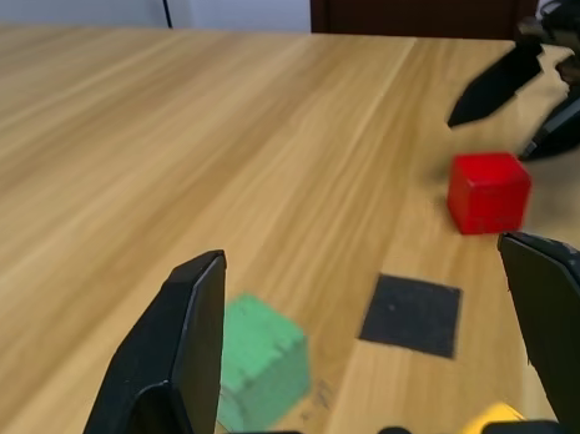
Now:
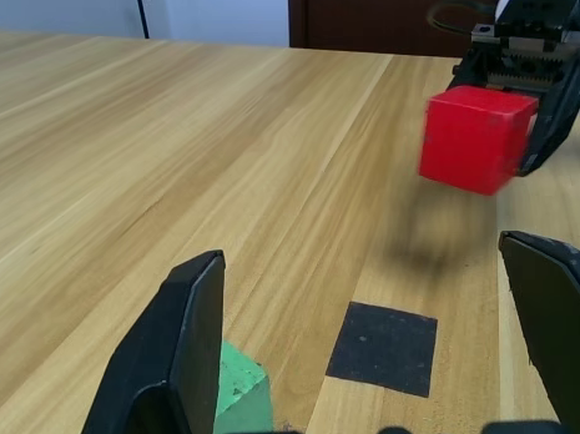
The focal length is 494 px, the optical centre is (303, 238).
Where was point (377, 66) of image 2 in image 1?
[400, 50]
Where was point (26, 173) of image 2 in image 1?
[69, 159]
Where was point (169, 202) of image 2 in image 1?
[204, 184]
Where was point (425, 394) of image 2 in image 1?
[451, 357]
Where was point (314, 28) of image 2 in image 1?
[336, 13]
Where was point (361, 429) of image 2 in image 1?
[391, 387]
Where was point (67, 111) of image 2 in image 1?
[103, 100]
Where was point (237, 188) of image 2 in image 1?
[268, 170]
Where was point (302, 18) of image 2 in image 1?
[323, 3]
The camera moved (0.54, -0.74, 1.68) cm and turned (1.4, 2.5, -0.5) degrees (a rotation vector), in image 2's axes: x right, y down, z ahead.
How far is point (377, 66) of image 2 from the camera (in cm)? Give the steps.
Match in image 1: (400, 50)
Lens distortion: small
Corrected for the turn = (400, 50) rotated by (-1.4, -2.5, 0.5) degrees = (379, 66)
Shift in x = 379 - 377 = 2 px, too small to triangulate
Estimated depth ≈ 65.2 cm
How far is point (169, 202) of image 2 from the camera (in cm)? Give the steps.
Match in image 1: (204, 184)
Lens distortion: small
Corrected for the turn = (204, 184) rotated by (-1.4, -2.5, 0.5) degrees = (182, 195)
Shift in x = 182 - 169 = 13 px
Pixels from centre = 182 - 303 = -121 px
Depth = (focal length × move right - pixels from centre × move ahead) / shift = (494 × 0.54 - (-121) × 1.68) / 13 = (266.76 - (-203.28)) / 13 = 470.04 / 13 = 36.2 cm
